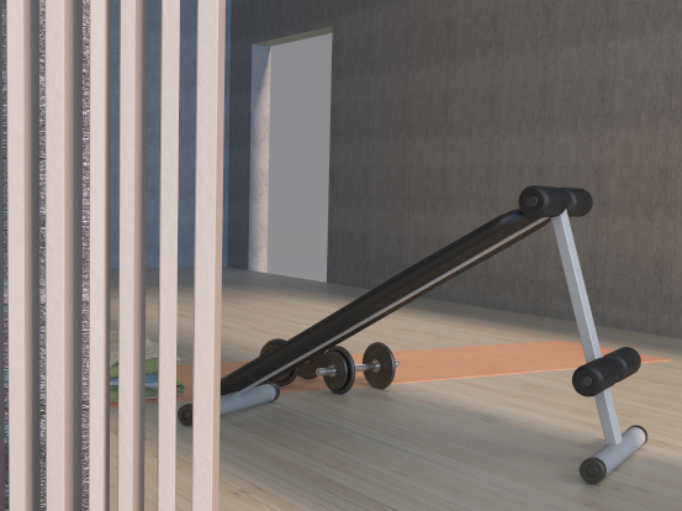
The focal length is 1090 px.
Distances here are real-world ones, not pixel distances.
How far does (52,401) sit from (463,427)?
2.68 meters

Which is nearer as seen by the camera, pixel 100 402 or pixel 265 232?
pixel 100 402

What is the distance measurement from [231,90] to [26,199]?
32.2 feet

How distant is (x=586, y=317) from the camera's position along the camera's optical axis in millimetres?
2929

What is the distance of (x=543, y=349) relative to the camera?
518cm

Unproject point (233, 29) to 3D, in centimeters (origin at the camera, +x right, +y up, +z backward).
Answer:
(-100, 212, -1039)

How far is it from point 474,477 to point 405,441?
16.7 inches

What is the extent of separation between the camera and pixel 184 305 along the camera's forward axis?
22.5ft

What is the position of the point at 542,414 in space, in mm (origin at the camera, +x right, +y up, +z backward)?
(673, -530, -3623)

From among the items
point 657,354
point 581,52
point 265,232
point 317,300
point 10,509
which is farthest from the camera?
point 265,232

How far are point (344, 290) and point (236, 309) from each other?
1.65 metres

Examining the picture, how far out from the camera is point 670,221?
5826 mm

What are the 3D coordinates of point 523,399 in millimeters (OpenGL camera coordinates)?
(655, -515, -3887)

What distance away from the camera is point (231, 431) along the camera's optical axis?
3254mm

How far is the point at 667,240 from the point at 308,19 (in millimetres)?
4317

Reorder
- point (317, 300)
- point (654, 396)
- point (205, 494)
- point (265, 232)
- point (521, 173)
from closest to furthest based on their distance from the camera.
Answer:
point (205, 494) < point (654, 396) < point (521, 173) < point (317, 300) < point (265, 232)

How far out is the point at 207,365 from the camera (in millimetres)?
860

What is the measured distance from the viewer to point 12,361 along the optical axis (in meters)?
0.78

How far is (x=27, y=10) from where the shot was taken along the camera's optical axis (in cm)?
79

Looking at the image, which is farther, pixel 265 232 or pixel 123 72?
pixel 265 232

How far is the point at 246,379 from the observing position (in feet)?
10.8

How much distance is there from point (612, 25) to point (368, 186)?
2682 millimetres
